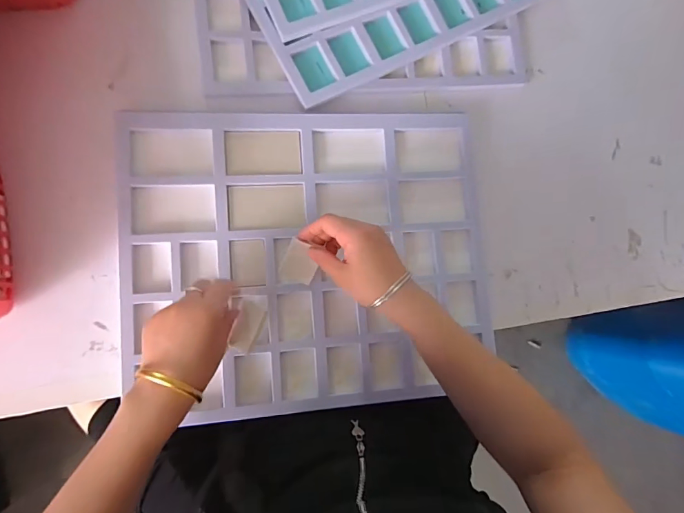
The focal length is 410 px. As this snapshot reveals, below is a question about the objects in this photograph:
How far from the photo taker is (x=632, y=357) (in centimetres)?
103.9

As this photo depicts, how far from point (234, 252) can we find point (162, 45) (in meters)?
0.268

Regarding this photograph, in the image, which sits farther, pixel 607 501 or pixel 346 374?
pixel 346 374

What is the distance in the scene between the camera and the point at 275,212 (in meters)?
0.490

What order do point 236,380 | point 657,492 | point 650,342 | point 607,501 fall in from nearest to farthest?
point 607,501, point 236,380, point 650,342, point 657,492

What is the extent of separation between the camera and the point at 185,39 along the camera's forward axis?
19.66 inches

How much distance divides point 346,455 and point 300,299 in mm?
174

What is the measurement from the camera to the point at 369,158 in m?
0.514

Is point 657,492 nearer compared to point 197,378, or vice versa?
point 197,378

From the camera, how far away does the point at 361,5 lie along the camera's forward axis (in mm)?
511

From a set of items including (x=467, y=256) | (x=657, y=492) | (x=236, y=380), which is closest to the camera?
(x=236, y=380)

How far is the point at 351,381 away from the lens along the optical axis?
483 mm

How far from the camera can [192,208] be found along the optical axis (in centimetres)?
47.3

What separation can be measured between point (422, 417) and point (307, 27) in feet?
1.618

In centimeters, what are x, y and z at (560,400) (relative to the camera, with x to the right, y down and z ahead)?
(68.0, 44.9, 128.3)

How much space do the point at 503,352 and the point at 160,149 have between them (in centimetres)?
118.1

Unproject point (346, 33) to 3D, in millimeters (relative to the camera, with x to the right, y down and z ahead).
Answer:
(6, -282, 522)

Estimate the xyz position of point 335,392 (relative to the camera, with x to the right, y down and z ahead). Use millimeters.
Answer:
(-8, 158, 480)

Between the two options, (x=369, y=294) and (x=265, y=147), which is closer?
(x=369, y=294)

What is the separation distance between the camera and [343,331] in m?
0.488

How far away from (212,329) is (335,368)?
0.169m

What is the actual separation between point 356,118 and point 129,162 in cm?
26.9

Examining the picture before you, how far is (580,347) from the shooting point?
1.198 metres
